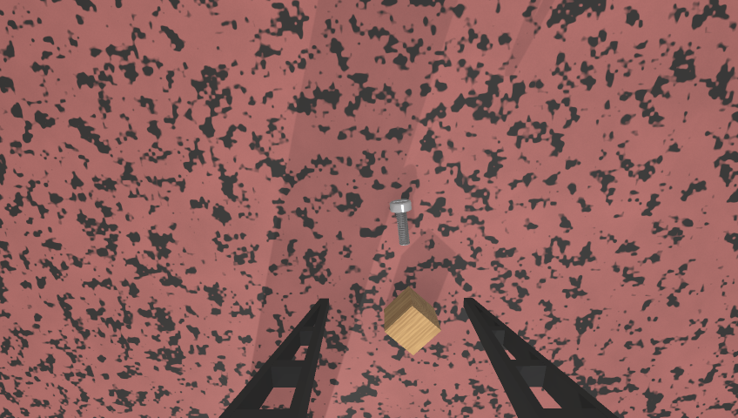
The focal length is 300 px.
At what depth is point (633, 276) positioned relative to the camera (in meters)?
0.226

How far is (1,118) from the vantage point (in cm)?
21.5

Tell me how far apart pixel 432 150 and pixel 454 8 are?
0.089 m

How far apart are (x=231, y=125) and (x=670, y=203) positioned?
0.317m

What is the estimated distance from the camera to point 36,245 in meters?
0.238

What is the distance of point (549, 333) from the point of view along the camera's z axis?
240mm

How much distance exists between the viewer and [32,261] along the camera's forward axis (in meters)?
0.241

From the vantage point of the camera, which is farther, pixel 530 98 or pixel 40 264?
pixel 40 264

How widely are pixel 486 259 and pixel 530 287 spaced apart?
4.3 centimetres

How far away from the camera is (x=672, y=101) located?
0.196 metres

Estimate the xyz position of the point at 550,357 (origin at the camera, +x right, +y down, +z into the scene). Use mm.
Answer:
(150, 123, 245)

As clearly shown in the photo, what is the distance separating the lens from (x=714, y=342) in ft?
0.777

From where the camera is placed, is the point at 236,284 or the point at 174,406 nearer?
the point at 236,284

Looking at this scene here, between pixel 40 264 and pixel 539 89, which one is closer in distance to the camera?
pixel 539 89

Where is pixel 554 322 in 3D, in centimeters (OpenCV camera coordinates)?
(14.9, 9.1, 23.8)

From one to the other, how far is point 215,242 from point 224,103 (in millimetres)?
105

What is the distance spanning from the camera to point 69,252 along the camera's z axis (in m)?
0.238
